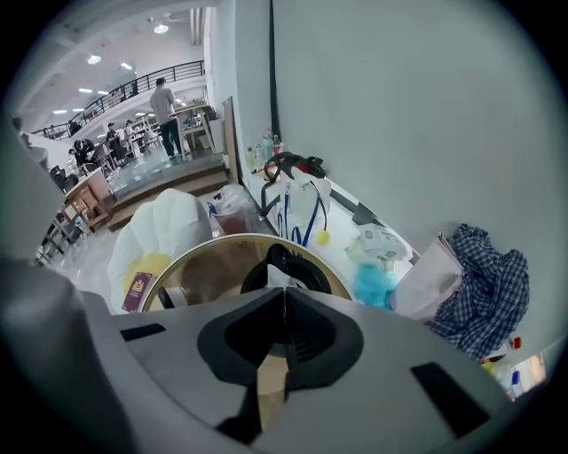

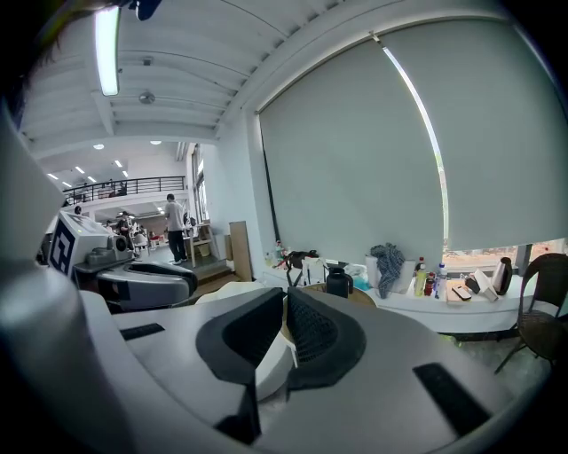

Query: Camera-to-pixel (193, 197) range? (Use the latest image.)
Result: I'd estimate 5.59 metres.
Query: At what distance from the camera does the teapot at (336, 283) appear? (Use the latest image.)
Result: I'd say 0.72 metres.
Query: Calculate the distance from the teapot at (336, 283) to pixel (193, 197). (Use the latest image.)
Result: Roughly 6.93 metres in a straight line.
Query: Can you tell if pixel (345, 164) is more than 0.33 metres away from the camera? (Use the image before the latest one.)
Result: Yep.
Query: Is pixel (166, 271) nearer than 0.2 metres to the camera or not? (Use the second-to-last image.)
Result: Nope.
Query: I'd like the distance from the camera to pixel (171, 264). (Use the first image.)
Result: 0.35 metres, roughly.
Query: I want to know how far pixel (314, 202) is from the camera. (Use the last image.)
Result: Somewhere near 1.29 metres.
